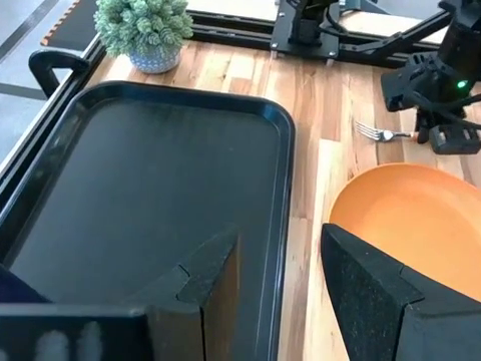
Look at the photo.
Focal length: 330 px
Right or left: which way to slide the gripper toward the plate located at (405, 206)?
1: left
2: right
-> 2
Side offset from my fingertips to the tray located at (162, 166)?
1: 5.8 in to the right
2: 5.8 in to the left
-> 2
Give the along-axis distance from the fingertip plane to the tray located at (162, 166).
1: 20.0 in
2: 14.3 in
-> 2
How far ahead of your fingertips is the plate, counting only the way the gripper faces?
1: 7.4 in
2: 4.2 in
3: 12.9 in
-> 3
